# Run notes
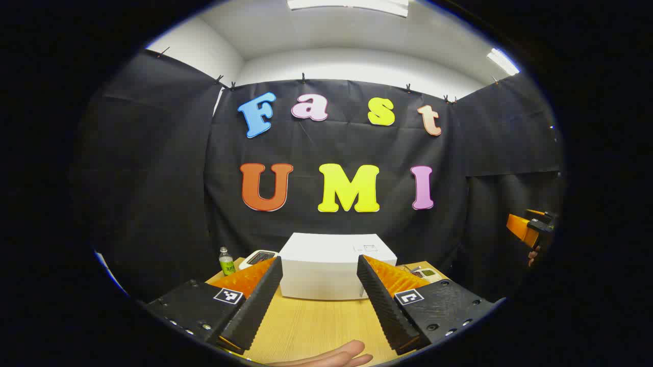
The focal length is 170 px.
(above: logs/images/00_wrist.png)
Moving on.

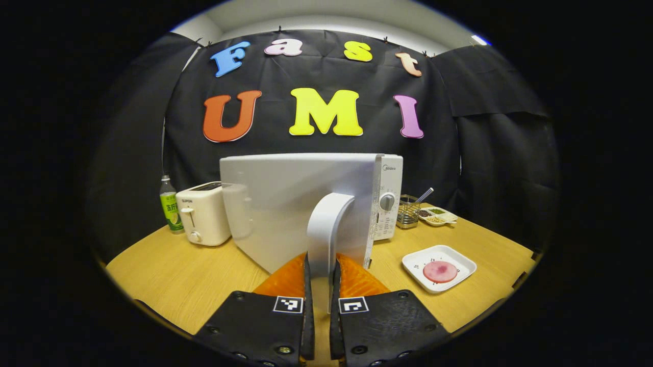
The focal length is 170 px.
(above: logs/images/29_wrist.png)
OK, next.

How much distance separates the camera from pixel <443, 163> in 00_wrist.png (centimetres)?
84.8
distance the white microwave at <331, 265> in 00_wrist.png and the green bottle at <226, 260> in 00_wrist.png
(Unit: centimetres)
41.9
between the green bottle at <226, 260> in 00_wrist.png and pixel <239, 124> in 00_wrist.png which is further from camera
pixel <239, 124> in 00_wrist.png
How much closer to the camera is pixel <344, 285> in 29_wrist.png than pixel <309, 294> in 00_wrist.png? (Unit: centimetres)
37.8
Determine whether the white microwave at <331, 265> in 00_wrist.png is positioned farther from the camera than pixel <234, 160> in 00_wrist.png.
no
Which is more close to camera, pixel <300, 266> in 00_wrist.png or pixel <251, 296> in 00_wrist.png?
pixel <251, 296> in 00_wrist.png
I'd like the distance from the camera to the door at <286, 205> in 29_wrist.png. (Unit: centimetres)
15.0
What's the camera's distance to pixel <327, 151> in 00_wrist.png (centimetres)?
86.4
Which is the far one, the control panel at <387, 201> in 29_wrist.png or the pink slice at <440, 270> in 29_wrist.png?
control panel
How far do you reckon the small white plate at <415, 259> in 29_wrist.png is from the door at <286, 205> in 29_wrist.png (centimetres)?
31.2
